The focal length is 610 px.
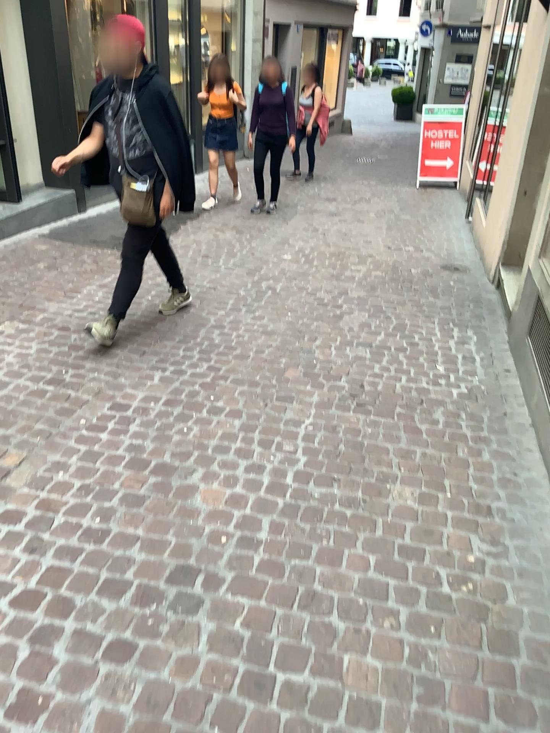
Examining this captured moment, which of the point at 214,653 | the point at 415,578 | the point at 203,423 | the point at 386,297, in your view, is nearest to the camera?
the point at 214,653

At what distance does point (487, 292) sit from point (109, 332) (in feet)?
9.46

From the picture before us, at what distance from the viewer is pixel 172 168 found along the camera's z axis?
11.1 ft

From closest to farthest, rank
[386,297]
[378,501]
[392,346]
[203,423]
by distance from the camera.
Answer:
[378,501], [203,423], [392,346], [386,297]

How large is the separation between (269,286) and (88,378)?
1.88 m

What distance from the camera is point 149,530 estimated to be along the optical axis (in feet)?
7.05

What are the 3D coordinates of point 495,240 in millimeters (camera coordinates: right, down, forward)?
(1786, -951, 4914)

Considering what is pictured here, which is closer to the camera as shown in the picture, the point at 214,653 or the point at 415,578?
the point at 214,653

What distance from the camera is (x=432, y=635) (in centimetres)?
176

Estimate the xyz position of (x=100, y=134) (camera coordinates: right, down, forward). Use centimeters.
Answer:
(-99, -128, 349)

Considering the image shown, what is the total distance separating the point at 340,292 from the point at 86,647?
3371 mm

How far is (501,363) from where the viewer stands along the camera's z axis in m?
3.56

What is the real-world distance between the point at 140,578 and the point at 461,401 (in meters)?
1.89

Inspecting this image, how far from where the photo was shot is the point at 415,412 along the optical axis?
9.87 feet

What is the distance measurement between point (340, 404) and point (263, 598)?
1340 mm

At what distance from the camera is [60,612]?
1.80 m

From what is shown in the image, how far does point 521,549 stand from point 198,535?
44.2 inches

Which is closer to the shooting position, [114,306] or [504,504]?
[504,504]

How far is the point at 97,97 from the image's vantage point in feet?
11.4

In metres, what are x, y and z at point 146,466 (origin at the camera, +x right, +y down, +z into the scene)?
(-0.52, 0.44, 2.51)

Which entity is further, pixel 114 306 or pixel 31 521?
pixel 114 306

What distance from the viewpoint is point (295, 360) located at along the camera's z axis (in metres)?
3.51

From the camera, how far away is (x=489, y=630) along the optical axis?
179cm
